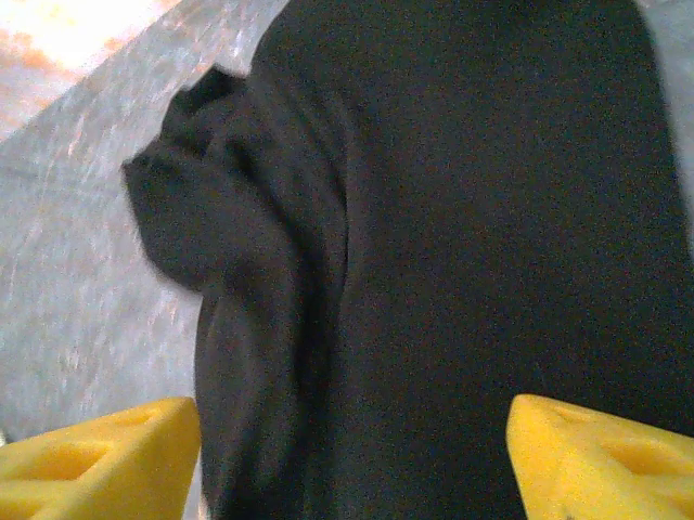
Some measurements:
Operator: The point at <194, 228> from the point at <0, 166>, distance (cm)?
Robot: 42.3
Operator: The point at <495, 228> from the point at <127, 501>, distance (cm)?
Robot: 11.0
Operator: The point at <596, 21> from the point at <323, 237>, distance (cm)?
Robot: 10.3
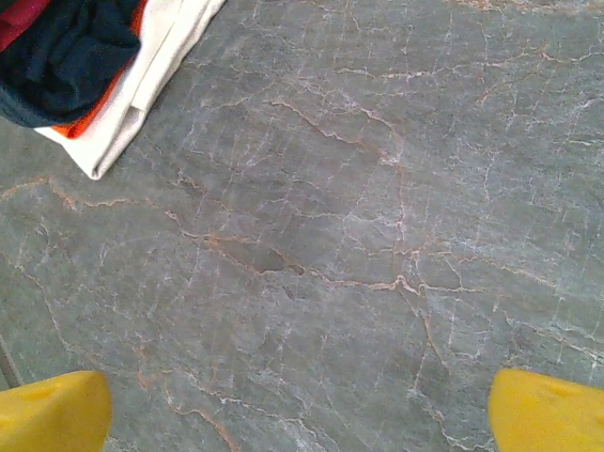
Operator: The point at <83, 50> from the point at <149, 226>, distance (cm)?
Robot: 12.9
Operator: The point at <473, 168> from the point at <535, 395>, distance (cm)?
Robot: 15.4
Operator: The point at <492, 215> from the point at <258, 279>, distance (cm)?
Robot: 13.2
